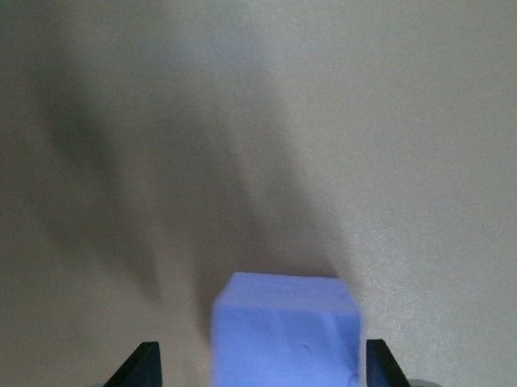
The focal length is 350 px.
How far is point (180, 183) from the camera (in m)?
0.192
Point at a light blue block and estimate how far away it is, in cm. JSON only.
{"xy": [286, 331], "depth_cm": 13.5}
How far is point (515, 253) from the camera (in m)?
0.193
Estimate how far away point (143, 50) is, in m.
0.187
